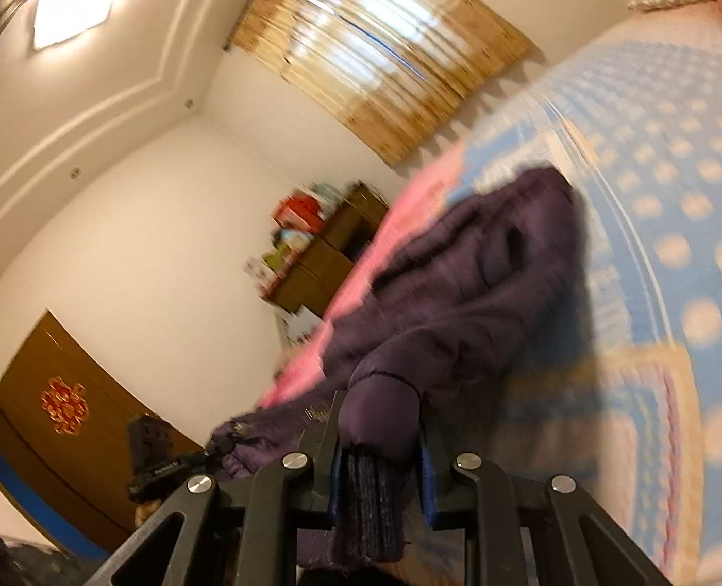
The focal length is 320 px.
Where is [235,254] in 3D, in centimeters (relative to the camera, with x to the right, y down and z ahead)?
(-94.6, -30.4, 226.8)

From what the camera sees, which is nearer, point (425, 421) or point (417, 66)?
point (425, 421)

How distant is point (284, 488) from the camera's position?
0.064 meters

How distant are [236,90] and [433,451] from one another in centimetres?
318.3

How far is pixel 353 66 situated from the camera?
1.881m

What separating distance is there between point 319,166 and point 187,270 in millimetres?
1418

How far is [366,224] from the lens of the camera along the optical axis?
2.465 m

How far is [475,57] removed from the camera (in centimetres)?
150.9

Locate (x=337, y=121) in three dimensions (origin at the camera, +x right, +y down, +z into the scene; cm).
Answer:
(-19.9, -137.4, 228.2)

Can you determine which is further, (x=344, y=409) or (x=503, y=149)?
(x=503, y=149)

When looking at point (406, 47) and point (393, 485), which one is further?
point (406, 47)

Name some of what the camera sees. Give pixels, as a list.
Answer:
- blue dotted cover [694, 252]
- brown door [61, 416]

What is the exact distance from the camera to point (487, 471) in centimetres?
6.6

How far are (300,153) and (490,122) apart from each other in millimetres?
1968

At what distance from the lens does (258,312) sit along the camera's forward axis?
2.195 m

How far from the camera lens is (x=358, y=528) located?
0.235 ft

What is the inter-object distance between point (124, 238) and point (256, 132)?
1518mm

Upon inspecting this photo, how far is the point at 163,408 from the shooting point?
1.569m
